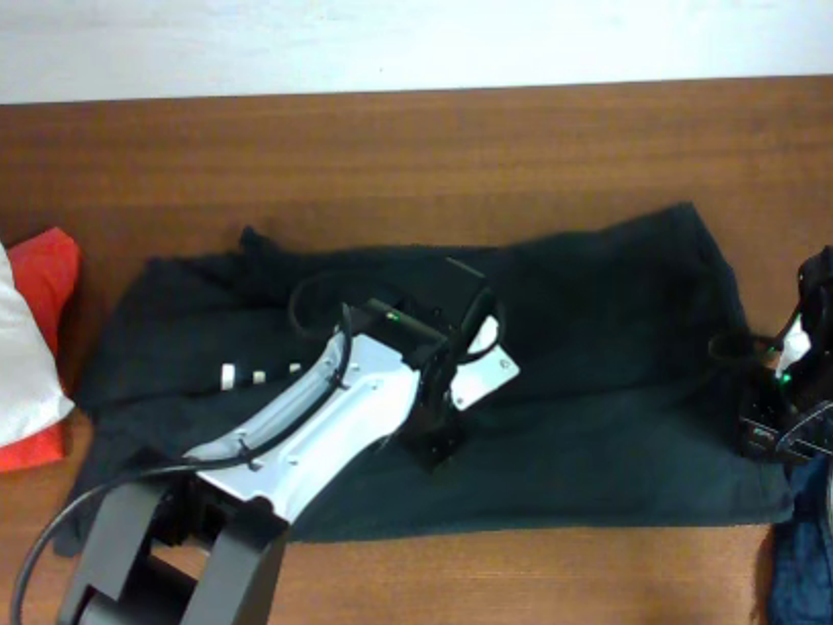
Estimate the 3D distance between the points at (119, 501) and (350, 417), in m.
0.14
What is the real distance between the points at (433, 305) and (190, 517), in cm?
27.3
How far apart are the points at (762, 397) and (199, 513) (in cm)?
54.6
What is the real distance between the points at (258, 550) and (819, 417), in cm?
53.7
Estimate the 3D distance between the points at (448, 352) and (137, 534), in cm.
25.5
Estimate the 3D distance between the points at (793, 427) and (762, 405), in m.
0.03
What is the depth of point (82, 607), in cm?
48.1
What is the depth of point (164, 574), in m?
0.50
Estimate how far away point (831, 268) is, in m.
0.79
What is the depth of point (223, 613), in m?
0.46
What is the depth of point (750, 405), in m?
0.84
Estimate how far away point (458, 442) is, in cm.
80.2
